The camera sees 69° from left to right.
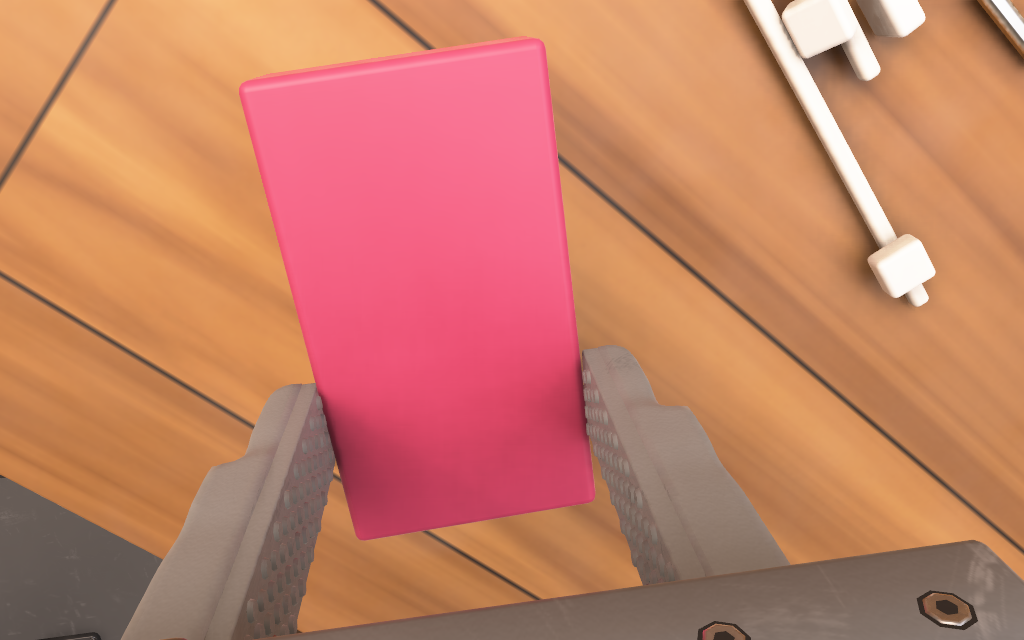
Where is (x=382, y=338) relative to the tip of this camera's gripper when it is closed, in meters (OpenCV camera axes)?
(-0.014, -0.015, -0.013)

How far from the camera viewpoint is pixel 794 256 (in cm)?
25.9

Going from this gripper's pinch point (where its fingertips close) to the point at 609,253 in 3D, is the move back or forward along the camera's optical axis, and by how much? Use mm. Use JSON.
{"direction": "forward", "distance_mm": 91}

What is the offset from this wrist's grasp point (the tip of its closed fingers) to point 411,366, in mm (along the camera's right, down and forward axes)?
(-9, -9, -10)

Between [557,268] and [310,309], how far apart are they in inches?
1.93

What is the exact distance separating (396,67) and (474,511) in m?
0.095

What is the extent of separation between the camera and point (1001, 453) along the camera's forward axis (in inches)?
11.74

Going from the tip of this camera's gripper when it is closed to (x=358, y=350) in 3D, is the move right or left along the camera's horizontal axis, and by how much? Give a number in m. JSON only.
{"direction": "left", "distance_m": 0.019}

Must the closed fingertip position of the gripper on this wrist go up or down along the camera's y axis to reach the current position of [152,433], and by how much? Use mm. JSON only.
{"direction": "down", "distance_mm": 21}

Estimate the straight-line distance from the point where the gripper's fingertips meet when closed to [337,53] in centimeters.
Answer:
12.1

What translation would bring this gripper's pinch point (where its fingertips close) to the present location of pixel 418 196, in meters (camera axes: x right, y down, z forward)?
(-0.006, -0.042, -0.022)

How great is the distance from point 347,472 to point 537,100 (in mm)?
86

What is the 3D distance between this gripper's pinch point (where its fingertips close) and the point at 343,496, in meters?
0.137

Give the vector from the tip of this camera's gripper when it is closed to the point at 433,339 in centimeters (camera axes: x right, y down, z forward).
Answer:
(-0.4, -1.5, -1.2)

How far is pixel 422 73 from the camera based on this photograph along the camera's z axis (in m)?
0.132

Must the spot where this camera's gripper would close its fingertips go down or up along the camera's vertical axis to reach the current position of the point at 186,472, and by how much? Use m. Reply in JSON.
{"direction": "down", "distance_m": 0.037}

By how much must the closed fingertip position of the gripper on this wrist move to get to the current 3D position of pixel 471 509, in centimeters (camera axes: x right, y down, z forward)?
(0.3, 2.4, 0.4)

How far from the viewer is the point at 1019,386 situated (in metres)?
0.287

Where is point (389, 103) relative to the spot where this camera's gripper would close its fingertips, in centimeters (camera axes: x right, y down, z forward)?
(-1.0, -5.7, -2.9)

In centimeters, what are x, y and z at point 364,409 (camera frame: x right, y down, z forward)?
(-3.1, 1.9, 15.5)
